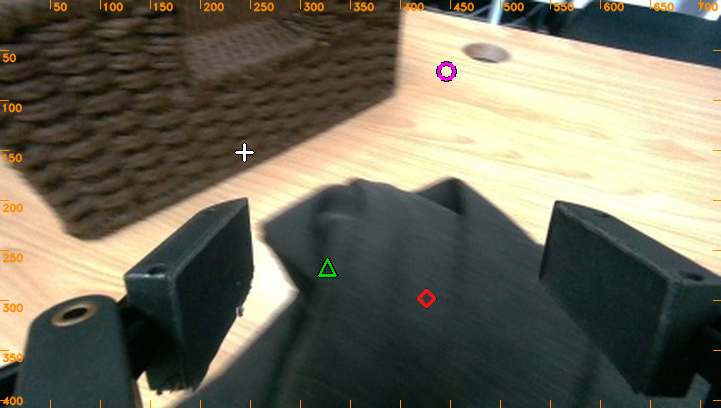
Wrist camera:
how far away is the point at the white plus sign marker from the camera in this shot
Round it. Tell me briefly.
Roughly 10 inches from the viewpoint.

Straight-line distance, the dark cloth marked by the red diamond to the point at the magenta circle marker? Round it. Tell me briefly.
Looks like 11 inches.

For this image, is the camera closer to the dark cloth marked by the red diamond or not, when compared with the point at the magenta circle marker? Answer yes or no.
yes

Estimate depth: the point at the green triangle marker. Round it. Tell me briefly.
5 inches, roughly.

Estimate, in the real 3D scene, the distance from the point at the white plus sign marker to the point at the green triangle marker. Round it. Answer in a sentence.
That's roughly 6 inches.

